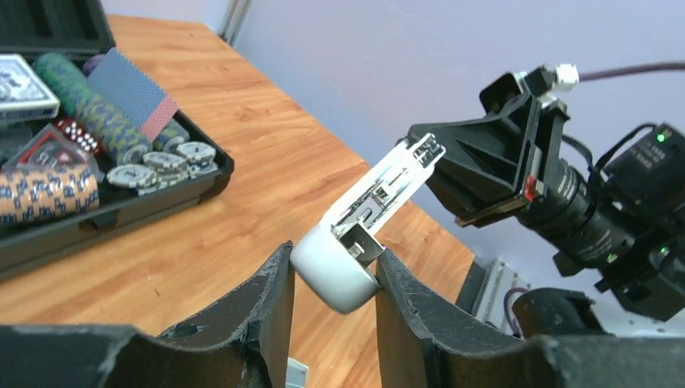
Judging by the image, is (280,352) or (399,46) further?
(399,46)

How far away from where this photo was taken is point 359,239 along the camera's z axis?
12.8cm

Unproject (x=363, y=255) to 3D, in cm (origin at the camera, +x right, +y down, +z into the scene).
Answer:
(0.7, 2.0, 12.6)

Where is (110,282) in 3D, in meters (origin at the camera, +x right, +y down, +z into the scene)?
(-0.190, 0.072, 0.318)

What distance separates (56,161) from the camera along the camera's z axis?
331mm

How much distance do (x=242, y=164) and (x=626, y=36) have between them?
22.53 inches

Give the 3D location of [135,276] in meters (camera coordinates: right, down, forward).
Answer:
(-0.177, 0.070, 0.335)

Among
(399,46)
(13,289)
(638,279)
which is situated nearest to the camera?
(13,289)

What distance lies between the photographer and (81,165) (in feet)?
1.039

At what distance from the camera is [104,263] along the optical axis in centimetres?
32.9

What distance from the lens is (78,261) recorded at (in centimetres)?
31.7

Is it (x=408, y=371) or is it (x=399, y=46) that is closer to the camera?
(x=408, y=371)

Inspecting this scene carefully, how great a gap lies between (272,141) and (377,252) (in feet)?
1.681

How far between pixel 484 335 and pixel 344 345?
0.353 m

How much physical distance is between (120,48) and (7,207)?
398 mm

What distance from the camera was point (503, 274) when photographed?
2.296 ft

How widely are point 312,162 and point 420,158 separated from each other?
0.395 metres

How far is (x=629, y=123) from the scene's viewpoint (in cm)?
59.7

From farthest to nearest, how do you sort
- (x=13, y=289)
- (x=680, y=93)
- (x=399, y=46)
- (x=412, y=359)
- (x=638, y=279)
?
(x=399, y=46)
(x=680, y=93)
(x=638, y=279)
(x=13, y=289)
(x=412, y=359)

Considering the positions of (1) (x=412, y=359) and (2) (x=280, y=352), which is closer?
(1) (x=412, y=359)

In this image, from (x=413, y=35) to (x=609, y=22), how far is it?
292mm

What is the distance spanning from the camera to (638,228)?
0.316m

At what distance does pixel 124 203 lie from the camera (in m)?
0.325
